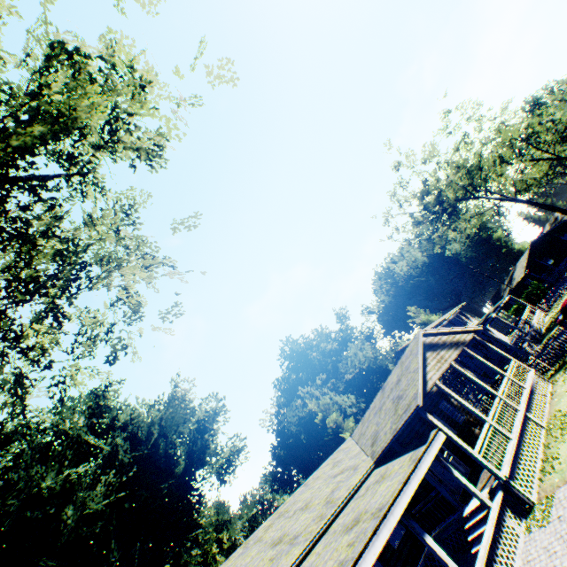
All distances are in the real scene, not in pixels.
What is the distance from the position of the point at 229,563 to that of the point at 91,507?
21.9 metres

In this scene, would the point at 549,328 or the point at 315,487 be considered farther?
the point at 549,328

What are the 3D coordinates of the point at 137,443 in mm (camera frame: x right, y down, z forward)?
(-17751, 19478, 34531)

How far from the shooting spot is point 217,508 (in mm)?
58688

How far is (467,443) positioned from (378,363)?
103 feet

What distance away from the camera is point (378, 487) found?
1045cm

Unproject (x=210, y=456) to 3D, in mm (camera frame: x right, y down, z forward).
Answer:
(-10546, 24991, 40906)

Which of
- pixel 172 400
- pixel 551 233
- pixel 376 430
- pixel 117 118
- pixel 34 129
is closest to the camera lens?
pixel 34 129

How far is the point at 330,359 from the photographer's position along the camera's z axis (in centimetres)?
5538

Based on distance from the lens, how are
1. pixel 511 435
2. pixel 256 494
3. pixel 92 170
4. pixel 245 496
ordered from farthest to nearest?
1. pixel 256 494
2. pixel 245 496
3. pixel 511 435
4. pixel 92 170

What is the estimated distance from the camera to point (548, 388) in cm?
1606

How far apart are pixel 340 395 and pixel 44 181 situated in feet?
154

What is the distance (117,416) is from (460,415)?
3601 cm

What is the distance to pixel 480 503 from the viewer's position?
11023mm

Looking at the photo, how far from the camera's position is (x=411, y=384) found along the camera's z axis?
13.3 m

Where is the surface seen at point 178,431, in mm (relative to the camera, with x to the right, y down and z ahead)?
(-14072, 19891, 38000)

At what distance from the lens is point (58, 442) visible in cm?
2894

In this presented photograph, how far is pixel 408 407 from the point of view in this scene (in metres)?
12.1

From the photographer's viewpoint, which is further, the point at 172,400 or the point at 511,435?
the point at 172,400

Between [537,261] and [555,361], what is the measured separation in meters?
51.3

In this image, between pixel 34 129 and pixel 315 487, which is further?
pixel 315 487

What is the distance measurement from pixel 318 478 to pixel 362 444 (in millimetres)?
3293

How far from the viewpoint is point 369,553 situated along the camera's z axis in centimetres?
726
